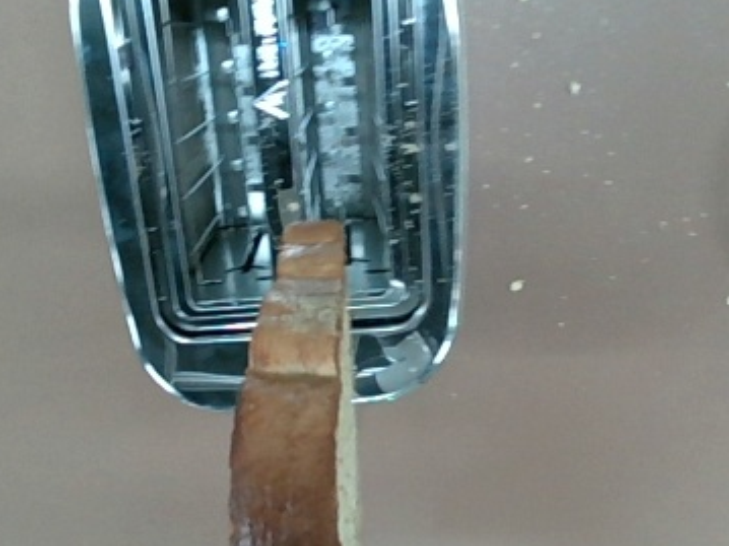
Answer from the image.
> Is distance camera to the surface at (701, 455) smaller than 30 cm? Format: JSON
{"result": false}
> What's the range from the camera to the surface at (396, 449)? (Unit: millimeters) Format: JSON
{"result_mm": 572}
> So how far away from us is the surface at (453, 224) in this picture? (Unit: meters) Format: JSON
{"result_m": 0.340}
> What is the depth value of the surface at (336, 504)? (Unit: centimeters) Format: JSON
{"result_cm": 12.8}
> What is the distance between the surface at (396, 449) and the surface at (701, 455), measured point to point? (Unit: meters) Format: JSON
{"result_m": 0.228}
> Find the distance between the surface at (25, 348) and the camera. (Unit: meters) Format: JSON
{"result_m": 0.537}
